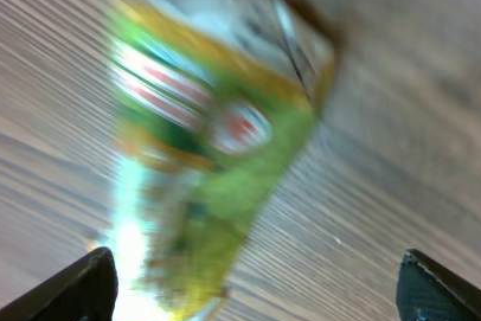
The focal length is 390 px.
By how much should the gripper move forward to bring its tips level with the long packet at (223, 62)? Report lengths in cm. Approximately 3.1 cm.
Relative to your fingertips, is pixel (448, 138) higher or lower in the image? Higher.
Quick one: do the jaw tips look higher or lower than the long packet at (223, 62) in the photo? Lower.
